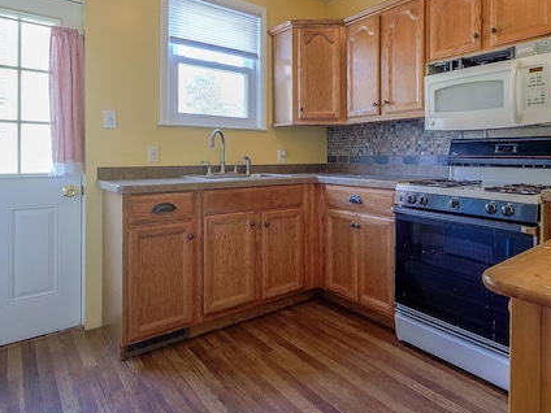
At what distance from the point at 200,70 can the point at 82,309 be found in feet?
6.07

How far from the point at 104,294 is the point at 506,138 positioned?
8.90 ft

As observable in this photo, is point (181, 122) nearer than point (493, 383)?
No

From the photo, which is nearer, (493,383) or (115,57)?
(493,383)

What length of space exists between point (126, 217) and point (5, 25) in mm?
1323

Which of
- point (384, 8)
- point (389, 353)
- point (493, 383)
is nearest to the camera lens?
point (493, 383)

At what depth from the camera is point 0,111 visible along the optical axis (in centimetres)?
239

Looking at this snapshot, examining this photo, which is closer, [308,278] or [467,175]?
[467,175]

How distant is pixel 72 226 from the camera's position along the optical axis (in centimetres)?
264

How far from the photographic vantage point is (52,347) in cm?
247

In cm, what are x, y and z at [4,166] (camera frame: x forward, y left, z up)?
(244, 153, 24)

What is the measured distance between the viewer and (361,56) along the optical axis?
2831mm

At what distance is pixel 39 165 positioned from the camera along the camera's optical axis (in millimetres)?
2531

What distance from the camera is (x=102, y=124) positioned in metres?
2.63

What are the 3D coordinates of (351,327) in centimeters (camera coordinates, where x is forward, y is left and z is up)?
(251, -51, -78)

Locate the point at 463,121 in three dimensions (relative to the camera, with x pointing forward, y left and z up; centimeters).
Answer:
(216, -114, 51)

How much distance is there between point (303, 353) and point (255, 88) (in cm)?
214

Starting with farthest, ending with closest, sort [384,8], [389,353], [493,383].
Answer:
[384,8]
[389,353]
[493,383]

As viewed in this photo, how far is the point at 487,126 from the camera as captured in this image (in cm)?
206

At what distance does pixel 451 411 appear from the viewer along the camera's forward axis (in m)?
1.64

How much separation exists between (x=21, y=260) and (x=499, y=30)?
3.08 metres

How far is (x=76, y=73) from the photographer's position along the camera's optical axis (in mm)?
2523

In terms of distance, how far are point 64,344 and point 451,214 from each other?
2337 mm
